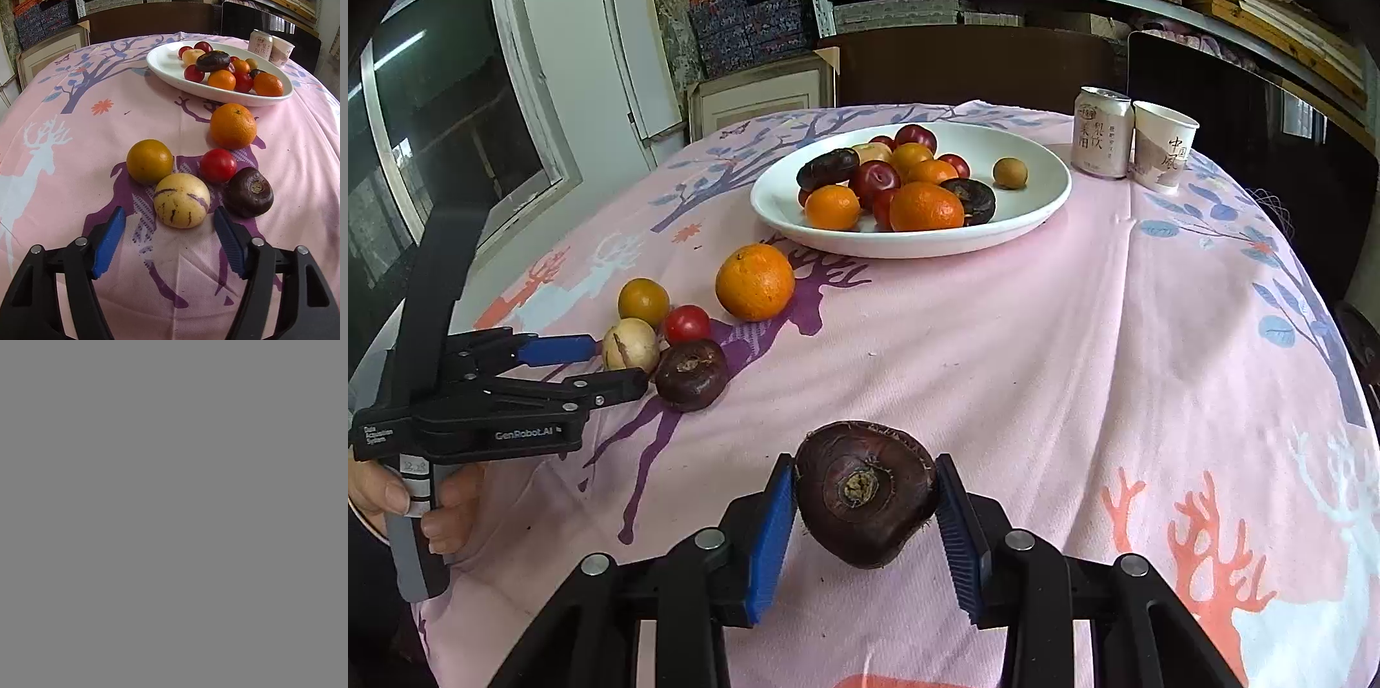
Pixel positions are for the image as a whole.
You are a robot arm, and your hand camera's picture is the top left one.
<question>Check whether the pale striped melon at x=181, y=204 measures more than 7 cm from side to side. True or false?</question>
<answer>false</answer>
